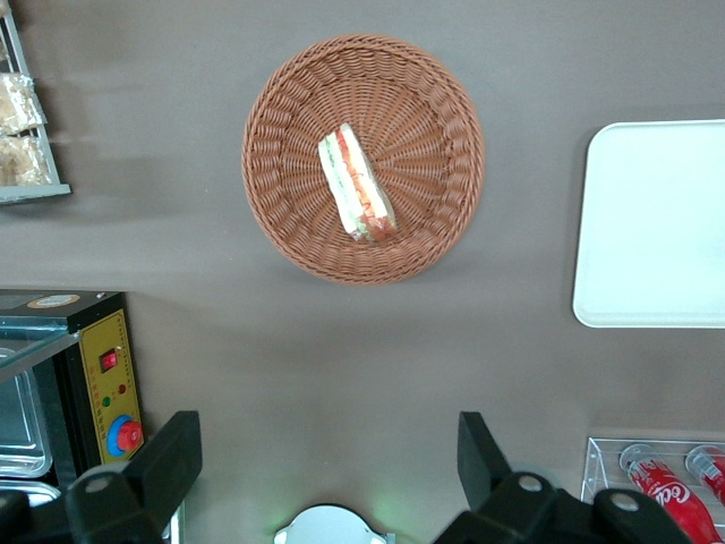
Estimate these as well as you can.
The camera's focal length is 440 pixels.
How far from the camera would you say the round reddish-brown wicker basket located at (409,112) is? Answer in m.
0.549 m

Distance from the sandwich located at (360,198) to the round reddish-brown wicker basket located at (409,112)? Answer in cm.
15.1 cm

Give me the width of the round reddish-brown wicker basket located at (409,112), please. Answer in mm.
290 mm

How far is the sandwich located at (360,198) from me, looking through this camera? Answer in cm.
48.1 cm

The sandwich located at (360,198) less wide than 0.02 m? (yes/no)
No

